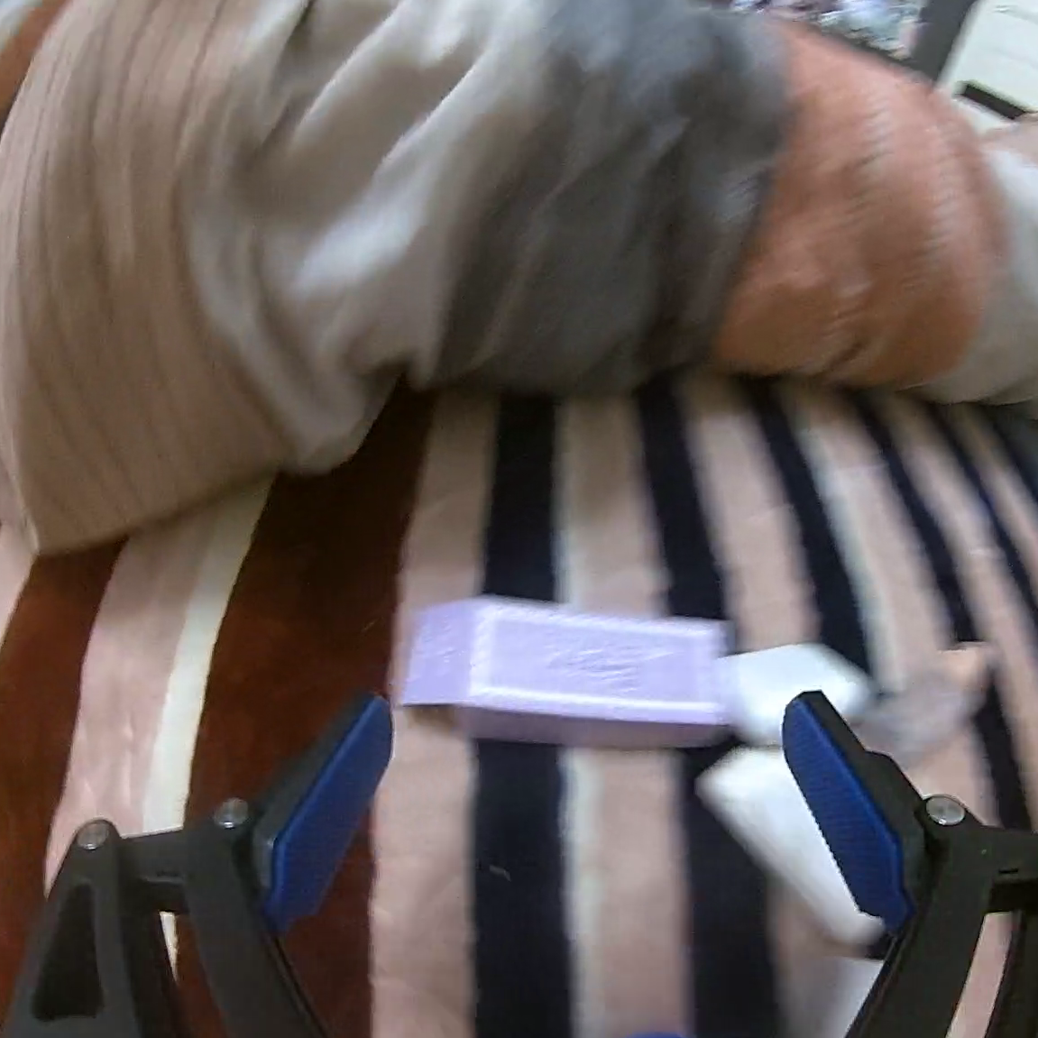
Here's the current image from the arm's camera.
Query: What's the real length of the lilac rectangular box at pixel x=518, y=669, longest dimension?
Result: Approximately 10.5 cm
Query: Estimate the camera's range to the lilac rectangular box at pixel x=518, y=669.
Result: Approximately 17.1 cm
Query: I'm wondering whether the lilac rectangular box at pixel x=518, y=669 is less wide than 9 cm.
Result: Yes
